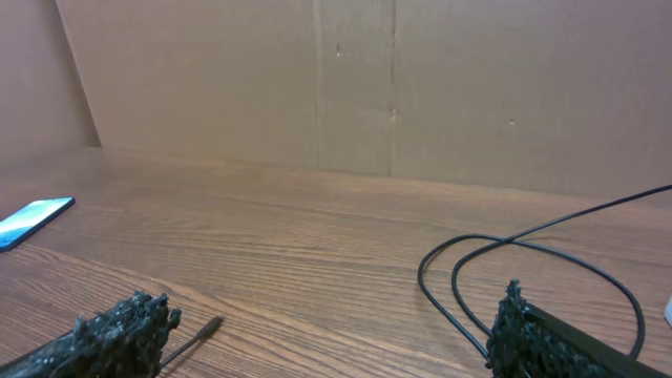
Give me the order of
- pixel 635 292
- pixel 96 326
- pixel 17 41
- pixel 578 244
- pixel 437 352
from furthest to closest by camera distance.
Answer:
pixel 17 41 → pixel 578 244 → pixel 635 292 → pixel 437 352 → pixel 96 326

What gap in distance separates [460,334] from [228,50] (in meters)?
0.642

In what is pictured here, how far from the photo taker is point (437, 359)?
289 mm

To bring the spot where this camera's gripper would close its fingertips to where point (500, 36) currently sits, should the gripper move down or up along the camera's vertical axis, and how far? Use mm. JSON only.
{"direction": "up", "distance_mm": 259}

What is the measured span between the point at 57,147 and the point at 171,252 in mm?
721

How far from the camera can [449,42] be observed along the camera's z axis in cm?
53.0

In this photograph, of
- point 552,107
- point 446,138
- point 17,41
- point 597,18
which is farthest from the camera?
point 17,41

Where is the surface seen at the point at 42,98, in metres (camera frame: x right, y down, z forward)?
(-0.743, -0.228, 0.864)

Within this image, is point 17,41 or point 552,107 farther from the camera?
point 17,41

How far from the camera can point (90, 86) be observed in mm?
875

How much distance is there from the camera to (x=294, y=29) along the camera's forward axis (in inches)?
24.23

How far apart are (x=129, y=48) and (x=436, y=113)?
700 mm

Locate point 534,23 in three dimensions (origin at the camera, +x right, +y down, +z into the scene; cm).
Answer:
(28.8, -23.3, 48.1)

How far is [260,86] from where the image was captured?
68.6 cm

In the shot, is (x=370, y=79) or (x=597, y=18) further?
(x=370, y=79)

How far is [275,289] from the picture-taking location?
382 millimetres

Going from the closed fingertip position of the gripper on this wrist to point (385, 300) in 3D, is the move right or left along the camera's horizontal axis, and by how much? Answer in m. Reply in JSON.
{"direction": "right", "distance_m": 0.056}

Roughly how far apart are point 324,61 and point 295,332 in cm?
46.9

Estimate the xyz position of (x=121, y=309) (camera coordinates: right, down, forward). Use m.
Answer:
(-0.049, 0.028, 0.077)

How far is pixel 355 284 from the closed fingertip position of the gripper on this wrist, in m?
0.298

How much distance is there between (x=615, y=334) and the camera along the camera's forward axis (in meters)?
0.302

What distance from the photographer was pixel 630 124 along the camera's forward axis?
1.587 ft

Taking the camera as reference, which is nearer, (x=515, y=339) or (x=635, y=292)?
(x=515, y=339)

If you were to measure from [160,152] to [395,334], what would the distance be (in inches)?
30.67

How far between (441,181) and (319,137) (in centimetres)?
24.7

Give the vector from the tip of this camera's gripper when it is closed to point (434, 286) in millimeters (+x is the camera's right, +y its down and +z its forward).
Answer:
(111, 73, 277)

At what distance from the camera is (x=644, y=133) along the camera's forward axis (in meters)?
0.482
